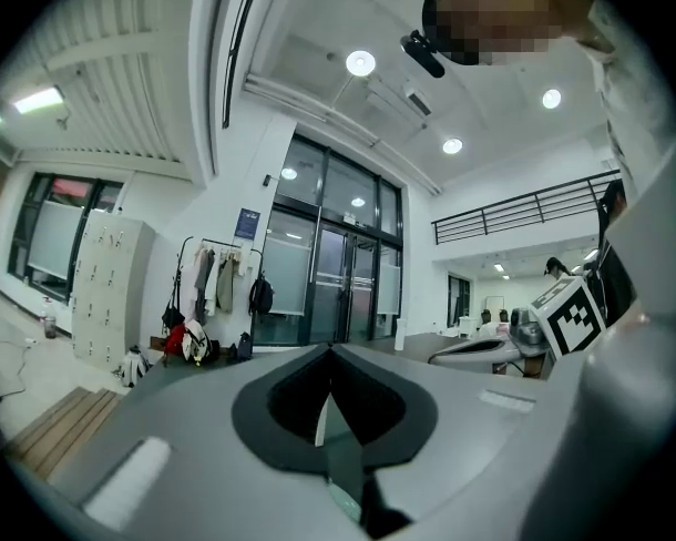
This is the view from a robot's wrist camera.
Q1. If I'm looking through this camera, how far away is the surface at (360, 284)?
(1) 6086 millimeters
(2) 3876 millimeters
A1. (2)

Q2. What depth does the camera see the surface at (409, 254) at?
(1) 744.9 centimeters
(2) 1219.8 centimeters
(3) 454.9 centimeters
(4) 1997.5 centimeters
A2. (3)

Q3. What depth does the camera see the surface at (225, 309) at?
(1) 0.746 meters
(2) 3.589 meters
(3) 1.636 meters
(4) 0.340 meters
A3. (3)

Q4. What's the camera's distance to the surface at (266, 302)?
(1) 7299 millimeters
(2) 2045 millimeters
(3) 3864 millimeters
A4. (2)

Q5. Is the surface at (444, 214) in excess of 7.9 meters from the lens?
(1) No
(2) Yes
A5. (1)

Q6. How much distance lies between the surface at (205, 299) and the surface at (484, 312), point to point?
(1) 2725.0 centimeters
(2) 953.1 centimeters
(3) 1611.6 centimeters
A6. (2)

